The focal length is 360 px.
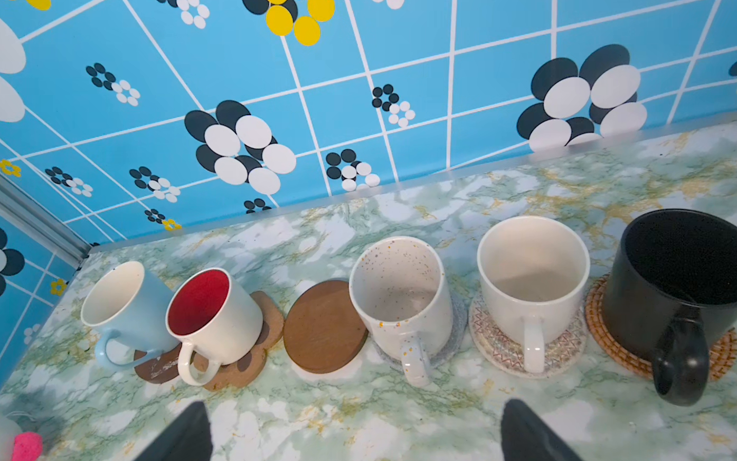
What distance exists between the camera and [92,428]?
44.5 cm

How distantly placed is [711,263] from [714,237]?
2.4cm

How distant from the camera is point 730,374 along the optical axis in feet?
1.03

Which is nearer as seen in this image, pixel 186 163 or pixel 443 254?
pixel 443 254

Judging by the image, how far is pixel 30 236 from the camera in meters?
0.66

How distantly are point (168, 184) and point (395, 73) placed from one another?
44.2 cm

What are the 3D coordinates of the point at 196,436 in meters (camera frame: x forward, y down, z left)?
(0.089, 0.049, 0.044)

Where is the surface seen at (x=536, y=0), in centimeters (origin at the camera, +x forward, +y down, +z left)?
(41.7, -24.9, -19.2)

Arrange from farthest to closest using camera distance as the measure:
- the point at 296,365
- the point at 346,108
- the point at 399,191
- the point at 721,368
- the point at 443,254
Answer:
1. the point at 399,191
2. the point at 346,108
3. the point at 443,254
4. the point at 296,365
5. the point at 721,368

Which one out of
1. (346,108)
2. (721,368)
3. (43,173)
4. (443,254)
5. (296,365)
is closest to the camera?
(721,368)

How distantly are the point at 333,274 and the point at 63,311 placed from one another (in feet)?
1.75

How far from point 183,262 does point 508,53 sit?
0.58 meters

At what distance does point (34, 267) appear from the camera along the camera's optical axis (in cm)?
65.8

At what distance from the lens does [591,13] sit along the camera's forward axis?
1.400 ft

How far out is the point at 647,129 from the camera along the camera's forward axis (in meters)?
0.53

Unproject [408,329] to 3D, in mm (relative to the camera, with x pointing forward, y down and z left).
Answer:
(309, 79, -33)

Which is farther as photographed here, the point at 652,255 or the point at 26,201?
the point at 26,201

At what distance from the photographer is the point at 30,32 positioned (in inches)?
16.96

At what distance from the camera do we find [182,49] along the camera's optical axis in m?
0.45

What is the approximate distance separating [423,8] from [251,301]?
0.40 meters

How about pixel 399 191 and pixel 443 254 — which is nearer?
pixel 443 254

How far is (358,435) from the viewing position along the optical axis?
35.4 centimetres

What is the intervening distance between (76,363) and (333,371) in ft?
1.43
